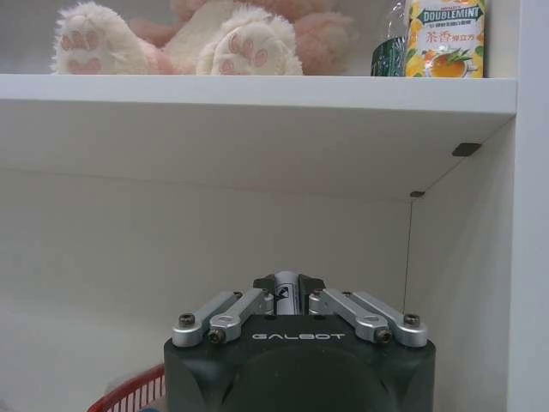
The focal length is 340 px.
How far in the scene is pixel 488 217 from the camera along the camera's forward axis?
0.570 feet

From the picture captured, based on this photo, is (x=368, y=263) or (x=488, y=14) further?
(x=368, y=263)

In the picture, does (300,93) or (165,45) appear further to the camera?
(165,45)

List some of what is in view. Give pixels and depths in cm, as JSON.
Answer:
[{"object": "red basket", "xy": [129, 396], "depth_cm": 30.9}]

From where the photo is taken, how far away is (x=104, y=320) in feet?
1.438

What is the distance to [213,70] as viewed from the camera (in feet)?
0.721

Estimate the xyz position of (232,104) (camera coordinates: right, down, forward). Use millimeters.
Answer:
(-21, -58, 184)

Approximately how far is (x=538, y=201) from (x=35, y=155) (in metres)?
0.458

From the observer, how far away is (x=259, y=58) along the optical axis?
211 millimetres

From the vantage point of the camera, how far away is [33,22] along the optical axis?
0.545m

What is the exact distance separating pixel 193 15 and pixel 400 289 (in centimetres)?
37.3

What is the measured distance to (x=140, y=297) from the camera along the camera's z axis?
0.433 meters

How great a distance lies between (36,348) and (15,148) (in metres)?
0.274

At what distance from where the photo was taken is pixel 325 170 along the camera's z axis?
0.954ft

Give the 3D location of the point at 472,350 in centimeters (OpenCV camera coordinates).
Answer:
(10.8, 7.6, 17.7)

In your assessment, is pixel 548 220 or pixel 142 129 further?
pixel 142 129

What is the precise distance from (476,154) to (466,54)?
0.058 m

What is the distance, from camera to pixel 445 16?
19.9cm
